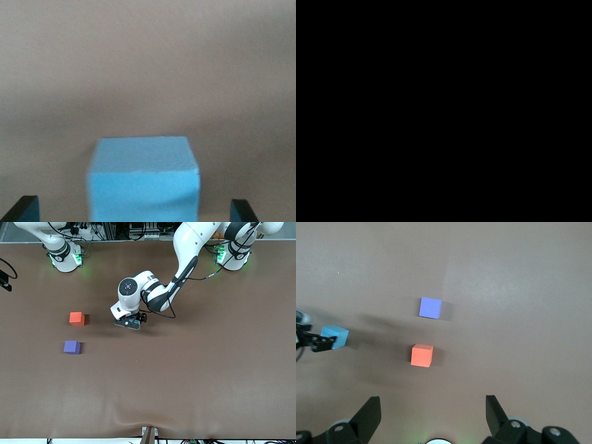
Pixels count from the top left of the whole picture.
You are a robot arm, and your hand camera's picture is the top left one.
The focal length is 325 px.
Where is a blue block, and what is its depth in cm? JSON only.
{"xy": [142, 218], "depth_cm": 15.3}
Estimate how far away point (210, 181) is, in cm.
20.3
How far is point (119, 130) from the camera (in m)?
0.20
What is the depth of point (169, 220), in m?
0.15
